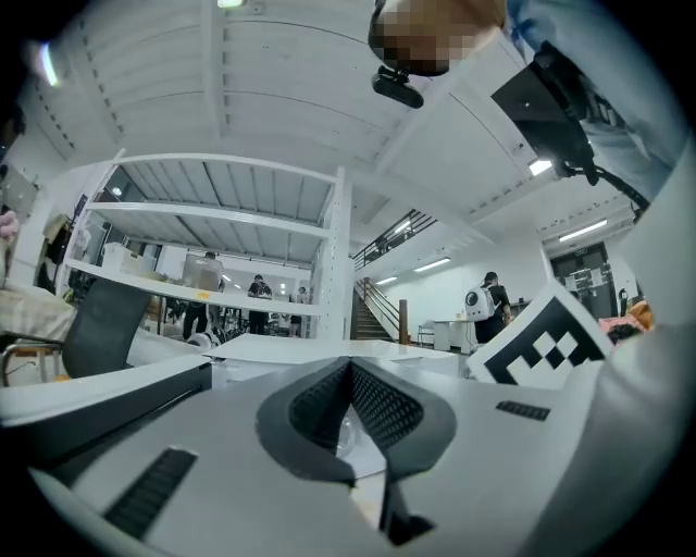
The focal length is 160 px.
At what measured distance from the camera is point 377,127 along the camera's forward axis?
4.556ft

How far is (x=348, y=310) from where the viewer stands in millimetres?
3351

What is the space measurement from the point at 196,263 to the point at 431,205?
2752mm

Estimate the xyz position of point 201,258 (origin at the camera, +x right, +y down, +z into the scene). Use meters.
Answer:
(-0.961, -0.136, 0.873)

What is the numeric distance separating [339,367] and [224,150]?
95.59 inches

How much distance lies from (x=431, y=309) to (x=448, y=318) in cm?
57.3

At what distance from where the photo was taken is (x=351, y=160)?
1751mm

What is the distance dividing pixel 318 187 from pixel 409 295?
15.015 feet

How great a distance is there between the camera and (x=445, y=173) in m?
1.833

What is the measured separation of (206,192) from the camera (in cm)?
101.7

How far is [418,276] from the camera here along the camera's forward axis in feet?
15.744

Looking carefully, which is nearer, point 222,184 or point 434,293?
point 222,184

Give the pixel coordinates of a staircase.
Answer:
(381,317)

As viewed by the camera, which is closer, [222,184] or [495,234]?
[222,184]

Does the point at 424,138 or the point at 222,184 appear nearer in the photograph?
the point at 222,184

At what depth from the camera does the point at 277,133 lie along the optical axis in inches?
56.99

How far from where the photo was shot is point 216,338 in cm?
119.8

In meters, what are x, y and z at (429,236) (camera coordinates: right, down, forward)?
(1.796, -0.942, 3.380)
